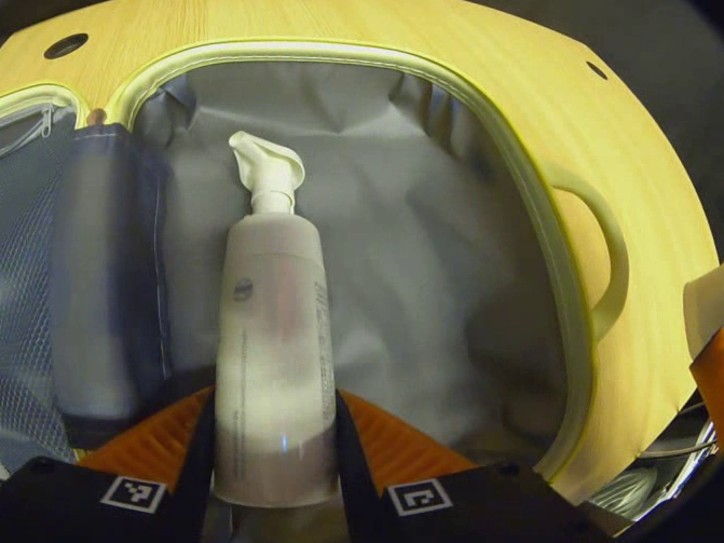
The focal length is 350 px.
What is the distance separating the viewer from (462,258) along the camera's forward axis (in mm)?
237

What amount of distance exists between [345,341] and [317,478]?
107mm

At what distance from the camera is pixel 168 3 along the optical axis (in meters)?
0.266

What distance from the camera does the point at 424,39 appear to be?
1.145ft

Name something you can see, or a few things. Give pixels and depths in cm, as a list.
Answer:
- pump bottle [275,337]: 12.2 cm

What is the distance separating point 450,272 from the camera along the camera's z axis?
9.21 inches

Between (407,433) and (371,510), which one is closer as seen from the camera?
(371,510)

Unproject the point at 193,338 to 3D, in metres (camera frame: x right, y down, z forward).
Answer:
(-0.090, 0.043, 0.169)

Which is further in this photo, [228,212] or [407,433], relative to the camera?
[228,212]

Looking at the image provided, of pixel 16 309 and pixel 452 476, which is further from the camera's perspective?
pixel 16 309

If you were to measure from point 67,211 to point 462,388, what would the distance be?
0.835 feet

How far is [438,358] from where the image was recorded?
8.44 inches

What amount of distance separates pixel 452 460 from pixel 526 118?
0.410 m

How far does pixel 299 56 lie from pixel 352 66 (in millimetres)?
38

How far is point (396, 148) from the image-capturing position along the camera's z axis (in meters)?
0.253

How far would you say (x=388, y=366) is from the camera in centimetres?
20.4

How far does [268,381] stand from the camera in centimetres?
11.3

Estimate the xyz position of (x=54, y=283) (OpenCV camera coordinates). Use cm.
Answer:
(-13.1, 0.8, 10.5)
